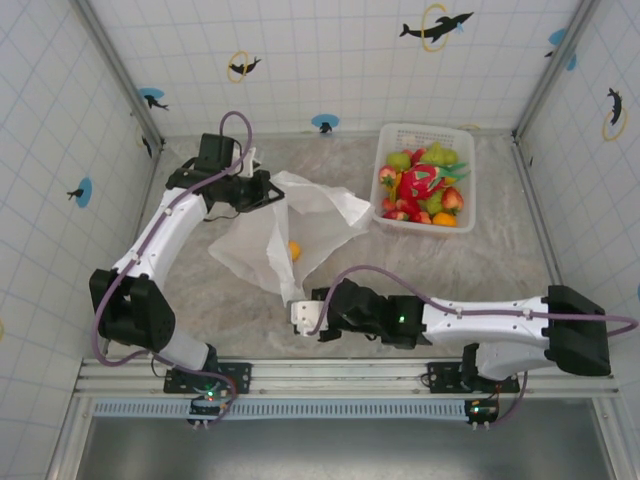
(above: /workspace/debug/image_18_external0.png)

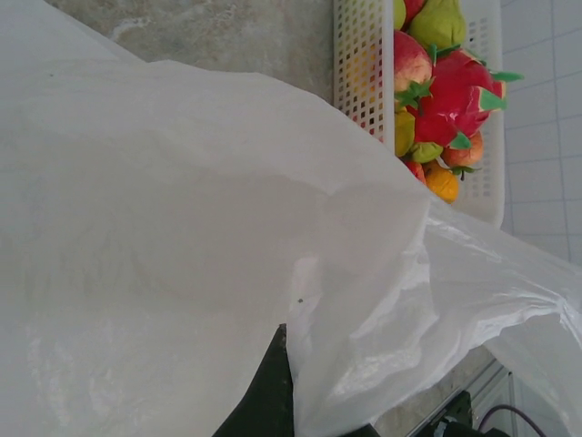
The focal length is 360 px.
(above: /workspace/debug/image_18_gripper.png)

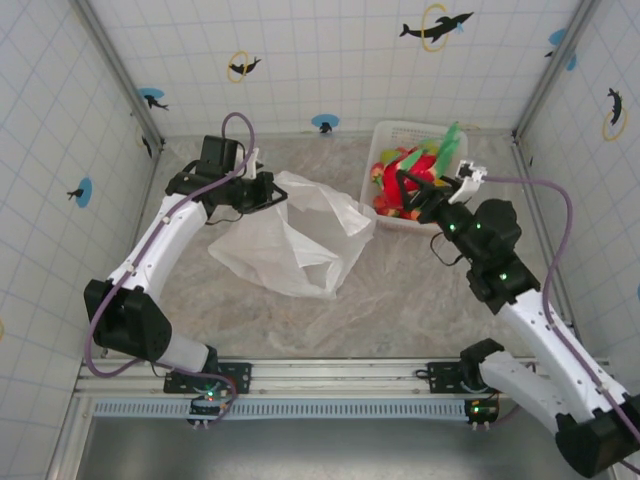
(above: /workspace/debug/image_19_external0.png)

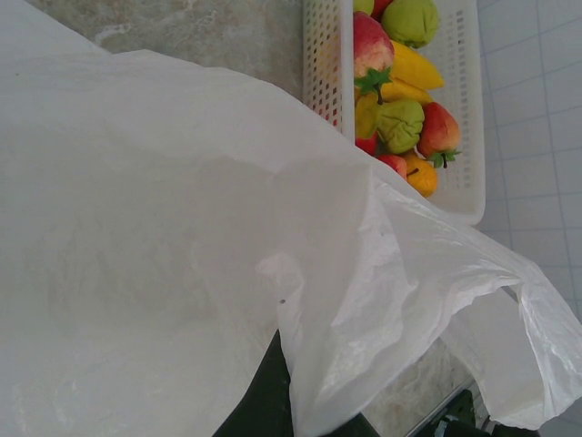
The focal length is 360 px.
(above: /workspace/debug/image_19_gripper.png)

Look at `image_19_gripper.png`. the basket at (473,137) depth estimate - 18.5 inches
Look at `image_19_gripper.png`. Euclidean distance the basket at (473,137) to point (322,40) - 9.5 inches
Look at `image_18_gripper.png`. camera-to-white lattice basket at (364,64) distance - 14.1 inches
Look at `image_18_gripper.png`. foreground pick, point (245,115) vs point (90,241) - point (90,241)
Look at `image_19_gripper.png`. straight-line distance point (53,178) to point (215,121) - 4.8 inches
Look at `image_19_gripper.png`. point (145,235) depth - 11.0 inches
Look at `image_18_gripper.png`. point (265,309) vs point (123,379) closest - point (123,379)
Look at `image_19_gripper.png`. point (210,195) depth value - 11.3 inches
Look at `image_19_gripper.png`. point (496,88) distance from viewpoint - 27.5 inches
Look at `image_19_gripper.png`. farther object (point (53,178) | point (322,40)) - point (322,40)
